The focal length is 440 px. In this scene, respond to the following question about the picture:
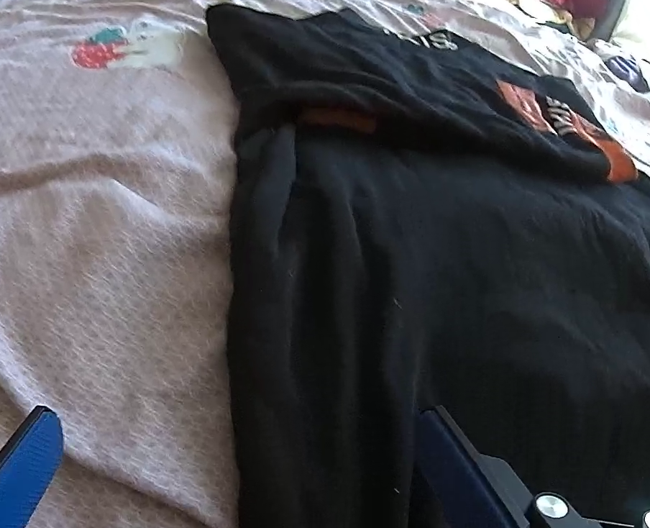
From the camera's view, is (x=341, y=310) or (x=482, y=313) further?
(x=482, y=313)

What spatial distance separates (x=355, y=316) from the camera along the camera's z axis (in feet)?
0.520

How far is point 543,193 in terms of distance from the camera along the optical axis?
25.2cm

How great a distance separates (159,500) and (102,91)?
0.240 metres

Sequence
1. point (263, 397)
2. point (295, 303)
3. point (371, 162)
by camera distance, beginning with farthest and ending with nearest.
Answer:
point (371, 162) → point (295, 303) → point (263, 397)

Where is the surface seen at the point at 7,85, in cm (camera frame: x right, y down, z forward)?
(-21.7, -13.5, 23.7)

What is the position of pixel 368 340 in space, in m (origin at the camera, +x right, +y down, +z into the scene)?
(0.016, 0.027, 0.155)

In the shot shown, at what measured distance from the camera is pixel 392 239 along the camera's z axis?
18.2 cm

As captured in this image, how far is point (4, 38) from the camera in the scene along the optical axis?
27.7cm

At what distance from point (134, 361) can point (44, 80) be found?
23.8cm

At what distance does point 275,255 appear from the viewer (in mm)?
158

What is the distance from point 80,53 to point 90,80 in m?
0.054

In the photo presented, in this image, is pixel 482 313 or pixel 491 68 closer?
pixel 482 313

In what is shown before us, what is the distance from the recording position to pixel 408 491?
0.426 ft

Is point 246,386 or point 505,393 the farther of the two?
point 505,393

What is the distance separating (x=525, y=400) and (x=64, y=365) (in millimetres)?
175

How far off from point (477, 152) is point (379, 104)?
71 mm

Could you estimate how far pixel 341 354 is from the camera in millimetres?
149

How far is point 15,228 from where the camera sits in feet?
0.497

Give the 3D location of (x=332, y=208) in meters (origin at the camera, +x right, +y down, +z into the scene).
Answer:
(0.003, -0.023, 0.183)

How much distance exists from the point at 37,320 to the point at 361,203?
0.453ft

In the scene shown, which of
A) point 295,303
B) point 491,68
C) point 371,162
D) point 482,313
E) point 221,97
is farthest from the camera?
point 491,68

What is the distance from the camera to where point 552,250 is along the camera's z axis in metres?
0.221
